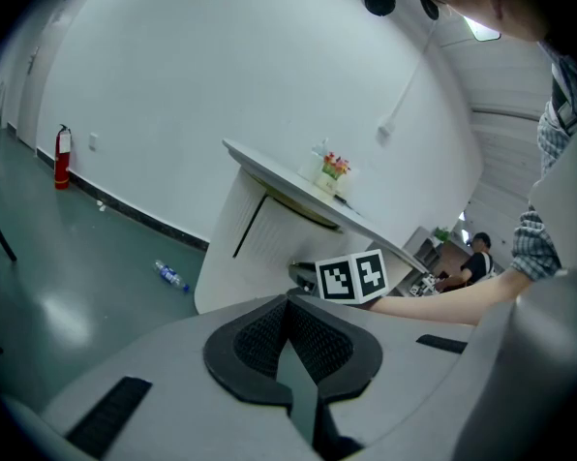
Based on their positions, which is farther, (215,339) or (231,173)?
(231,173)

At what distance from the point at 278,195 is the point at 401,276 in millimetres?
819

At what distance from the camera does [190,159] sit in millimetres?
641

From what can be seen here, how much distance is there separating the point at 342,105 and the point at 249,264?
2.990 ft

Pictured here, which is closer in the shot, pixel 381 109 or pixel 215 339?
pixel 215 339

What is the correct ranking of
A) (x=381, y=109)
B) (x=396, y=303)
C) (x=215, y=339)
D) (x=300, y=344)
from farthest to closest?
(x=381, y=109)
(x=396, y=303)
(x=300, y=344)
(x=215, y=339)

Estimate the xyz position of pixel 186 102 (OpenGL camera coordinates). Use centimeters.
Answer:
(-51.4, 64.6, -49.1)

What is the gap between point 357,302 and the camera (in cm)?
16.3

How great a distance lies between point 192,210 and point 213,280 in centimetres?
53.1

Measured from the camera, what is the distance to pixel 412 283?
1556 millimetres

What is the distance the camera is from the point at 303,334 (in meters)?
0.082

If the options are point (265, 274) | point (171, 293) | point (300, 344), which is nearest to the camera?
point (300, 344)

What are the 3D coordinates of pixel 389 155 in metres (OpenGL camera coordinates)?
(0.683, 0.496, -0.805)

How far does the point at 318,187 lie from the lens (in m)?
0.700

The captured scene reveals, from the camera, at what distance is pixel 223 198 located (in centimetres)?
77.8

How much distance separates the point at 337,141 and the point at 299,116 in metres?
0.252

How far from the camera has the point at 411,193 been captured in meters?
0.983

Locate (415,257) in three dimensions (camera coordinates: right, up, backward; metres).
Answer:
(1.298, -0.283, -1.225)

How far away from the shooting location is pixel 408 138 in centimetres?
75.9

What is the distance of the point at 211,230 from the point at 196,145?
50.9cm

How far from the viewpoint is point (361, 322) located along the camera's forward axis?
6.3 cm

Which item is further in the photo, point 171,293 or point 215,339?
point 171,293

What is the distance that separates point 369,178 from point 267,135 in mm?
688
